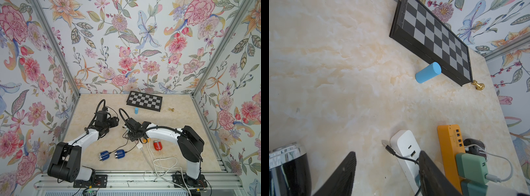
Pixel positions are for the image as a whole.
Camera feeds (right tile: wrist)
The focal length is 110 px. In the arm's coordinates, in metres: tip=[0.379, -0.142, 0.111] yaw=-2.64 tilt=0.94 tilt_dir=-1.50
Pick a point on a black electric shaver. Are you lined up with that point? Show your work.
Black electric shaver: pixel (271, 171)
Where the gripper would land if lowered vertically: (357, 149)
Offset right in the picture ≈ -0.090 m
Offset up in the picture ≈ -0.012 m
Picture right, in the arm's axes = (cos(yaw), sin(yaw)) = (cos(-2.64), sin(-2.64)) = (-0.877, -0.481)
Picture up, in the arm's axes = (-sin(yaw), cos(yaw)) = (0.481, -0.877)
Move = offset right × picture right + offset up × picture up = -0.090 × (-0.877, -0.481) + (-0.012) × (0.481, -0.877) = (0.073, 0.054) m
New position = tip + move = (0.379, -0.142) + (0.073, 0.054) = (0.452, -0.088) m
Length of the move = √(0.073² + 0.054²) = 0.091 m
Lined up (within 0.02 m)? 0.091 ≥ 0.02, so no
